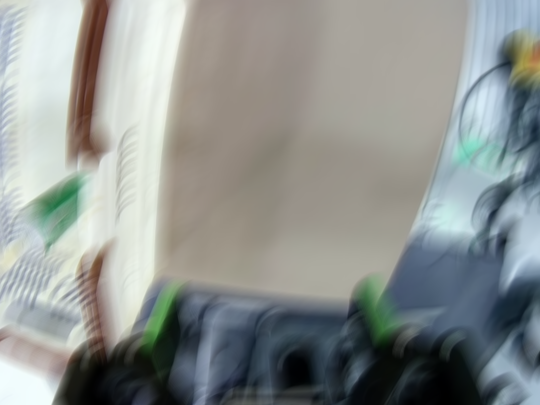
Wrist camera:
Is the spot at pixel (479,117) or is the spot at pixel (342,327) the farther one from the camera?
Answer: The spot at pixel (342,327)
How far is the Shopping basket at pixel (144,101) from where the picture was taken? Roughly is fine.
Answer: About 24 cm
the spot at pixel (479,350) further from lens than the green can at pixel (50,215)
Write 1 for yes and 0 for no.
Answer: 1
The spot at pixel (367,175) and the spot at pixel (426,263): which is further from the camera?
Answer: The spot at pixel (426,263)
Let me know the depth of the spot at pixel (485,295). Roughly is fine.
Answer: About 174 cm
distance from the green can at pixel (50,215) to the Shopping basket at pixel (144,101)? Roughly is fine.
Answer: About 16 cm
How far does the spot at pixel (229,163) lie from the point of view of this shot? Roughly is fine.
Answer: About 37 cm
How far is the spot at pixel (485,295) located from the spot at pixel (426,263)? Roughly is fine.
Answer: About 76 cm
